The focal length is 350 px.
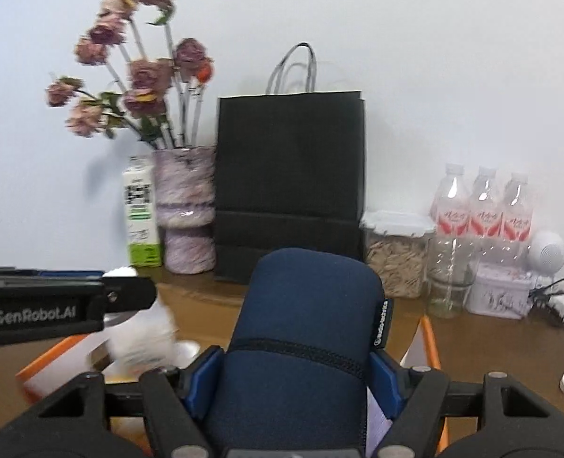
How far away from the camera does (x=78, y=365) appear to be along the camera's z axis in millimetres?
277

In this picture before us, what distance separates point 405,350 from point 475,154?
0.400 metres

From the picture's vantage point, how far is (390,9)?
53.9 centimetres

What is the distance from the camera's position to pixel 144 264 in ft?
2.314

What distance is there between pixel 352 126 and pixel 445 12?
0.317 metres

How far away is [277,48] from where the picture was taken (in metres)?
0.622

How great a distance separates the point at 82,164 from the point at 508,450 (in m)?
1.010

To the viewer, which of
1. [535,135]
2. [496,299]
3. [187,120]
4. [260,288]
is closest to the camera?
[260,288]

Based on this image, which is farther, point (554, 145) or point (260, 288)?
point (554, 145)

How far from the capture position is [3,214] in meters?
1.030

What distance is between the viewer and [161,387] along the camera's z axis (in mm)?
82

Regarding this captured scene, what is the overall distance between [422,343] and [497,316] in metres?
0.265

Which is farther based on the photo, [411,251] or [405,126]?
[405,126]

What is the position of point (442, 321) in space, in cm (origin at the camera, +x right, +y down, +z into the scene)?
(23.5, 13.2, 46.3)

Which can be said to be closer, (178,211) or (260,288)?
(260,288)

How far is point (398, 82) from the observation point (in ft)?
1.871

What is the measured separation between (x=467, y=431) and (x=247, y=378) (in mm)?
261

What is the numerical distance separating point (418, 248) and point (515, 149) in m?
0.276

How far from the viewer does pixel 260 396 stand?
107 mm

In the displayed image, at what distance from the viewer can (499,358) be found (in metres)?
0.357

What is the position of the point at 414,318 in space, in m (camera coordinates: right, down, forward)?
(0.139, 0.091, 0.340)

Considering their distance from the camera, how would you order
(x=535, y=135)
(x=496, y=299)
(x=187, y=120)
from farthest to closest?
(x=187, y=120) > (x=535, y=135) > (x=496, y=299)

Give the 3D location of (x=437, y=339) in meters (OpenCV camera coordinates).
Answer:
(0.206, 0.143, 0.415)
